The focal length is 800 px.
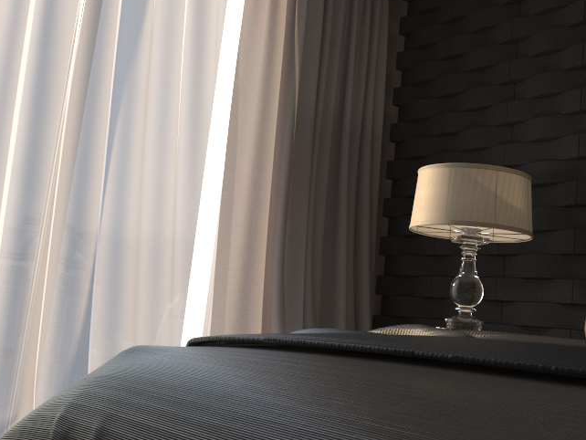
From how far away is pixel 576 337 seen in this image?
10.1 feet

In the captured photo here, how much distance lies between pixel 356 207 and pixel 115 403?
2.95 m

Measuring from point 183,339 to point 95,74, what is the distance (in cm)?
115

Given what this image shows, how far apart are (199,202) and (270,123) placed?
51 centimetres

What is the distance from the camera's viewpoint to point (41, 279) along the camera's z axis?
117 inches

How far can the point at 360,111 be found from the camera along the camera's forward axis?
13.7ft

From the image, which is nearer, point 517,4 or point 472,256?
point 472,256

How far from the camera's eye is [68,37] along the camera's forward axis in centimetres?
304

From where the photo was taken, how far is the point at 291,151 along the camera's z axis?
3735 millimetres

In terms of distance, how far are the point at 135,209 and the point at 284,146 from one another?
0.80 metres

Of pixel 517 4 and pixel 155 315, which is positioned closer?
pixel 155 315

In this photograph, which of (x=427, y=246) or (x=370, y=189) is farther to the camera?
(x=370, y=189)

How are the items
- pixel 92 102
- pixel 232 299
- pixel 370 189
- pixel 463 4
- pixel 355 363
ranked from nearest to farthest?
pixel 355 363, pixel 92 102, pixel 232 299, pixel 463 4, pixel 370 189

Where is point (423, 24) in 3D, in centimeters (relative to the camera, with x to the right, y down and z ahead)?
(69, -103, 414)

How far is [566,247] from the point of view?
317cm

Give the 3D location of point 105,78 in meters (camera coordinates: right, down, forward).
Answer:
(-0.72, -0.55, 3.15)

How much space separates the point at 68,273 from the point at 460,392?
246 cm

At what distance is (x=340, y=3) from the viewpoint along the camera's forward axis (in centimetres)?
411

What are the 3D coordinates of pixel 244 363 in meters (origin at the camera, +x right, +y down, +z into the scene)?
(-0.07, 0.21, 1.22)

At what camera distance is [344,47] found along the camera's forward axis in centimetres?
418

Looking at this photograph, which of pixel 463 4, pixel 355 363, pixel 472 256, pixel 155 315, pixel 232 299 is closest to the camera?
pixel 355 363

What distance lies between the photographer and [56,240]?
10.2 feet

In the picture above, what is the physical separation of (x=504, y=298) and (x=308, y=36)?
5.21 feet
